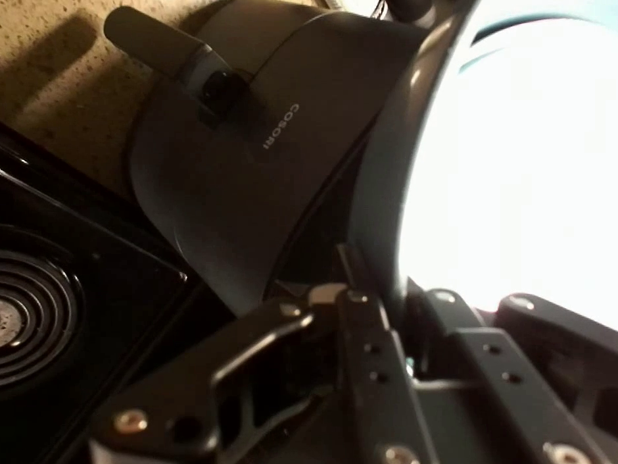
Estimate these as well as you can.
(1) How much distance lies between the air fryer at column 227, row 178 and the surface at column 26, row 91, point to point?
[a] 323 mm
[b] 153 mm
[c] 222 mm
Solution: [c] 222 mm
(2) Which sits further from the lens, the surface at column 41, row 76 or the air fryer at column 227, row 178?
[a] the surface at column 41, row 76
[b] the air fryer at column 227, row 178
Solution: [a] the surface at column 41, row 76
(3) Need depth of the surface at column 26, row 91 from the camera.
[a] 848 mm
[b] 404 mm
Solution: [b] 404 mm
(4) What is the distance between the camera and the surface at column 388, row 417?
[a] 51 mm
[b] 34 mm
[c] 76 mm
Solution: [c] 76 mm
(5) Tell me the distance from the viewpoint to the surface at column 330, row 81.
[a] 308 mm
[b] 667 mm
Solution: [a] 308 mm
